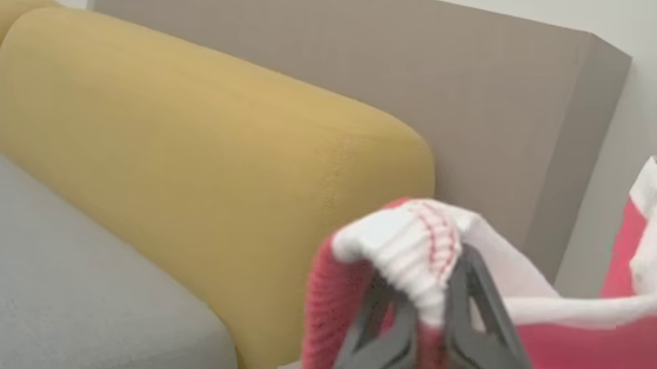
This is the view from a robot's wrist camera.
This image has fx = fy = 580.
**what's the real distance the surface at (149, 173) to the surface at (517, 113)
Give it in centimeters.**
My estimate is 68.9 centimeters.

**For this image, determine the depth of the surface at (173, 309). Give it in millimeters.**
About 886 millimeters.

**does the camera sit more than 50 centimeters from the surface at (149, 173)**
Yes.

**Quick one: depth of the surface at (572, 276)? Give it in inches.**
41.9 inches or so.

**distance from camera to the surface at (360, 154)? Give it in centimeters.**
The surface at (360, 154) sits about 88.0 centimeters away.

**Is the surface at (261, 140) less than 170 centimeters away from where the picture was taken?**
Yes.

